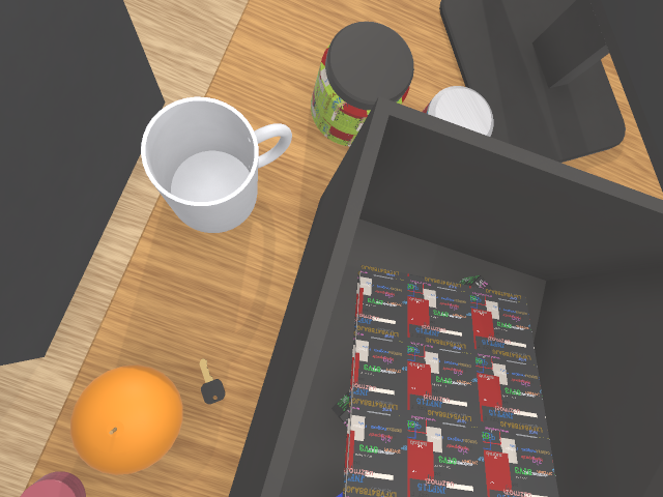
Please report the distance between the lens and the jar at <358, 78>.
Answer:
The jar at <358, 78> sits about 38.1 centimetres away.
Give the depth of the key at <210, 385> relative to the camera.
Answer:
It's roughly 41.5 centimetres from the lens.
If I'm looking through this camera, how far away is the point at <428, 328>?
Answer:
About 39.0 centimetres from the camera.
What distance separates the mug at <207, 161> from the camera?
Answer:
44.3 centimetres from the camera.
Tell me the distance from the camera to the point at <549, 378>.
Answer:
Looks like 43.3 centimetres.
